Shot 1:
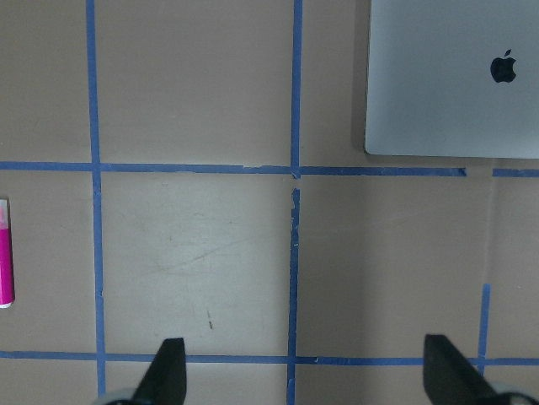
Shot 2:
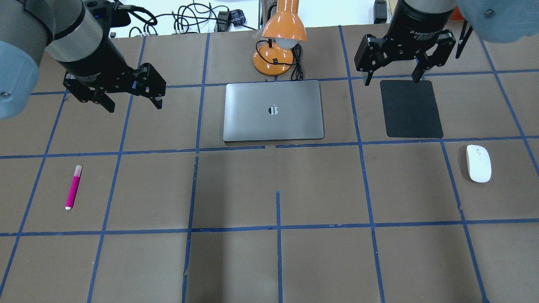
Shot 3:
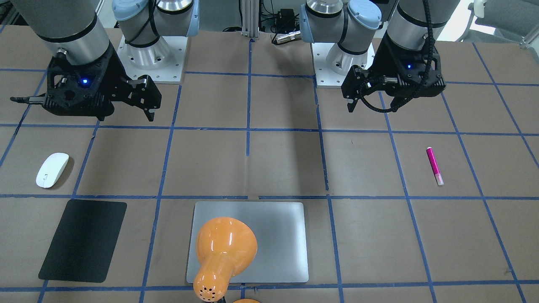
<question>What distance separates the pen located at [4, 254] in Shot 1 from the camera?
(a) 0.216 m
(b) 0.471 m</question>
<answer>(b) 0.471 m</answer>
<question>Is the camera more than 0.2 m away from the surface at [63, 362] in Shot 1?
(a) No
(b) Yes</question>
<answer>(b) Yes</answer>
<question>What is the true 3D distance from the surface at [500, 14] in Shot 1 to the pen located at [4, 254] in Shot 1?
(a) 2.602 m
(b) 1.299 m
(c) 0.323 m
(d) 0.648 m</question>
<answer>(d) 0.648 m</answer>
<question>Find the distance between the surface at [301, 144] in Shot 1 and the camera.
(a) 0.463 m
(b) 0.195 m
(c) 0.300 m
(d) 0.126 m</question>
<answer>(a) 0.463 m</answer>
